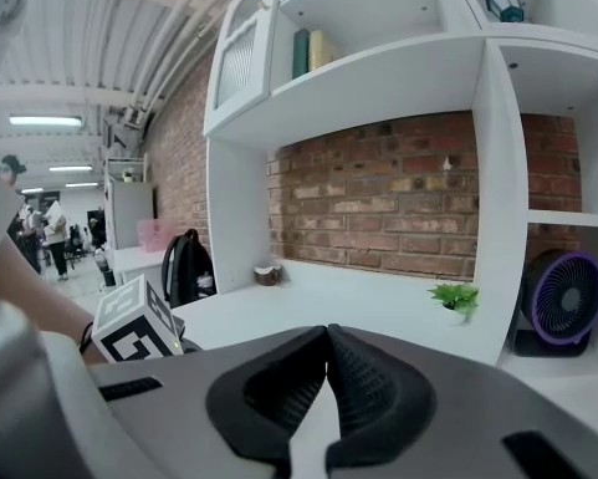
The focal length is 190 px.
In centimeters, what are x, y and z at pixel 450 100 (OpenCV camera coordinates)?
(33.2, -31.7, 27.7)

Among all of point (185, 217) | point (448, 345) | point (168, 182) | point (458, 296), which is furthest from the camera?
point (168, 182)

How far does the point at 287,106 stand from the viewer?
394mm

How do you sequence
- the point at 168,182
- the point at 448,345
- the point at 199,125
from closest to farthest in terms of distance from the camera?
the point at 448,345
the point at 199,125
the point at 168,182

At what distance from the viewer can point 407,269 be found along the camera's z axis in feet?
1.72

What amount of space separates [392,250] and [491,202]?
336 mm

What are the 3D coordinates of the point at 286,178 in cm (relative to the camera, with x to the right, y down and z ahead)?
(-5.6, -25.9, 78.3)

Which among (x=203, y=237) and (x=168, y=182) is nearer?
(x=203, y=237)

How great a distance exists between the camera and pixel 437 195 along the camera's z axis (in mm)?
440

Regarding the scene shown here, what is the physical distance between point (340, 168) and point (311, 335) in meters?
0.62

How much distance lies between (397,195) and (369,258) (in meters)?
0.22

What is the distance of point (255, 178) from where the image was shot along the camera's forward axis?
0.71 m

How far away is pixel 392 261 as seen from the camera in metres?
0.55

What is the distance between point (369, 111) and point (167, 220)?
7.153ft

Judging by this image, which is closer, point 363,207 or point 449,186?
point 449,186

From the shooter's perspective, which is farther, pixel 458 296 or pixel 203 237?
pixel 203 237

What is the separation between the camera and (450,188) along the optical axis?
412mm

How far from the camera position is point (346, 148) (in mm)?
593

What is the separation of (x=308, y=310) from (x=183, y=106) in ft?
7.35

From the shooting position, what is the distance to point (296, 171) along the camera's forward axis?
743mm

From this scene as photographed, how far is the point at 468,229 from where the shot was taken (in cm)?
39.8

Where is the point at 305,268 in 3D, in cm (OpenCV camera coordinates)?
(2.1, 10.3, 67.2)

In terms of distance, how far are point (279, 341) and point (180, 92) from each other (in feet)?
8.71
